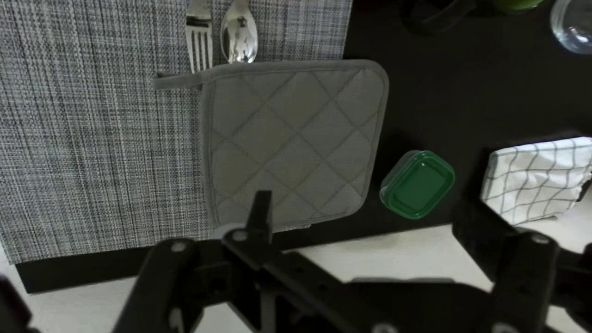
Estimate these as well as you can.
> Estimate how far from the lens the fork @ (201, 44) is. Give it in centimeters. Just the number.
29.5
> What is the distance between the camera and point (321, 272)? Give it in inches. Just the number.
3.6
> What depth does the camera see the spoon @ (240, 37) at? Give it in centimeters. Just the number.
29.5
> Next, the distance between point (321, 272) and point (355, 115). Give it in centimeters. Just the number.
30.8
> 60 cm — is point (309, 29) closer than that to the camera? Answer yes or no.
Yes
